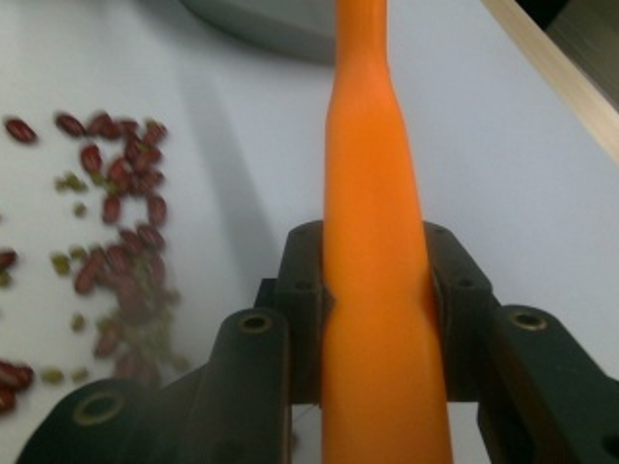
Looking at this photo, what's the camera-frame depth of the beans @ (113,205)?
17.6 cm.
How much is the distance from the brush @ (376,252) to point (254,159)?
14.0 cm.
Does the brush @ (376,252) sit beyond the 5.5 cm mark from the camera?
Yes.
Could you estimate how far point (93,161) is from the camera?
18.6 cm.
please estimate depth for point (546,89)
31.8 cm.
